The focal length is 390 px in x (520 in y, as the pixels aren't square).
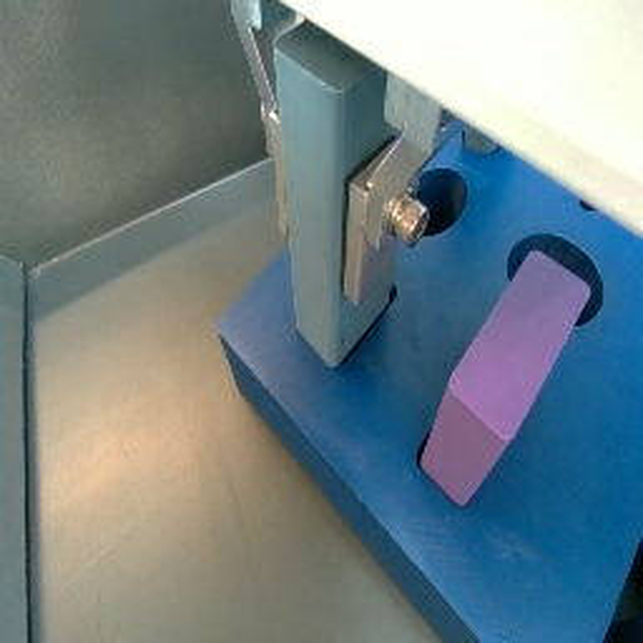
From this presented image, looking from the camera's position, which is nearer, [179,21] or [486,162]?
[486,162]

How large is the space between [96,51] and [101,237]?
9.5 cm

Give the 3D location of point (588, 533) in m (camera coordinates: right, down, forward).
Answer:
(0.098, 0.057, 0.138)

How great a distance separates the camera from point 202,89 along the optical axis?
0.907 ft

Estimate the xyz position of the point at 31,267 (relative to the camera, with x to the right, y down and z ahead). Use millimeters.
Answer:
(-204, -29, 280)

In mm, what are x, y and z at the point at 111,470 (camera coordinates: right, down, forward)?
(-110, 61, 212)

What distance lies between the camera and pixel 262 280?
199 mm

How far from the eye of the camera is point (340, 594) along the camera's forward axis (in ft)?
0.589

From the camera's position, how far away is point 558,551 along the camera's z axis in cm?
13.7

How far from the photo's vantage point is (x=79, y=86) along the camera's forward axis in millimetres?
247

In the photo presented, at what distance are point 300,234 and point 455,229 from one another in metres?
0.106

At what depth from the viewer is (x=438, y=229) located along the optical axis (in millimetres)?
252

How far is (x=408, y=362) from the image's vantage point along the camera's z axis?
0.172 metres

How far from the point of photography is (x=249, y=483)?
0.204m

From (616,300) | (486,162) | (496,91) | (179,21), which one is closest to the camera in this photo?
(496,91)

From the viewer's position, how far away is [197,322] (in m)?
0.251

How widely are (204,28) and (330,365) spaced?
0.664 feet

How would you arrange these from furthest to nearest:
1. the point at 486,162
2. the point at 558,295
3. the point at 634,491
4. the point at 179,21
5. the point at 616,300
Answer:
the point at 179,21 > the point at 486,162 > the point at 616,300 > the point at 634,491 > the point at 558,295

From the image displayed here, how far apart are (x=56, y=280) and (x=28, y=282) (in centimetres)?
2.1

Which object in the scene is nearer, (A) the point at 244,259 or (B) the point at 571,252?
(B) the point at 571,252

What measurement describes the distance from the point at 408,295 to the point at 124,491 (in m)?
0.166

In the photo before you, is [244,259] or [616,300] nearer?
[616,300]

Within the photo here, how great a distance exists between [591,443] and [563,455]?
12mm
